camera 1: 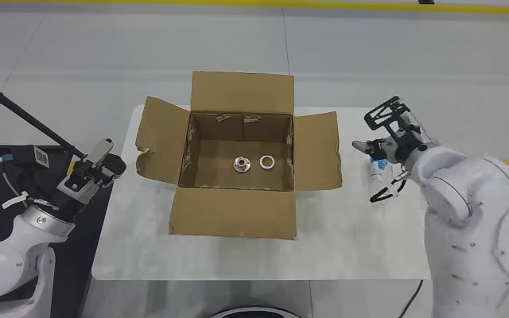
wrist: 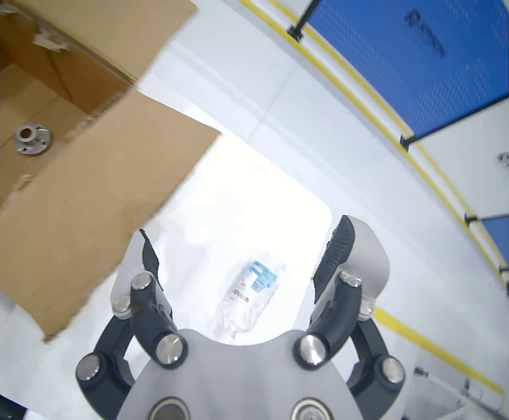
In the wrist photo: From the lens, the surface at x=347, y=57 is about 1558 mm away.
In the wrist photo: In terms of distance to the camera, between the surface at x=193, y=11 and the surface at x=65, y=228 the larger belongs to the surface at x=193, y=11.
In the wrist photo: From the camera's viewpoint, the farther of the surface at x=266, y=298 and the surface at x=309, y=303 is the surface at x=309, y=303.
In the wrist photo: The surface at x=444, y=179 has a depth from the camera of 2017 mm.
